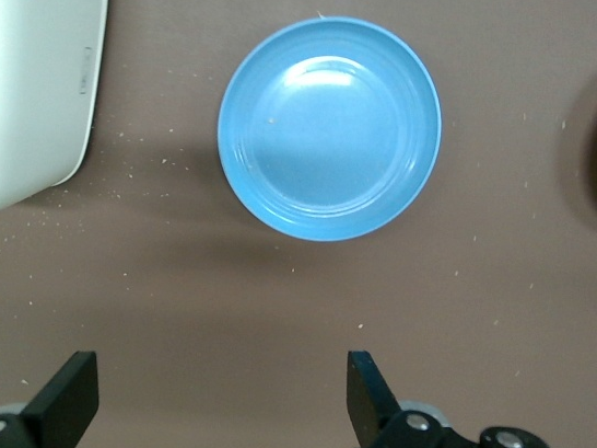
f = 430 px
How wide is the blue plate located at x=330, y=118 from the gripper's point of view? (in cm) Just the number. 19.7
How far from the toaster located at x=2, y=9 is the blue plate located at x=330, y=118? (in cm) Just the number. 26.7
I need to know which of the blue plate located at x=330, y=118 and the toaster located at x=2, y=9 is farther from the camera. blue plate
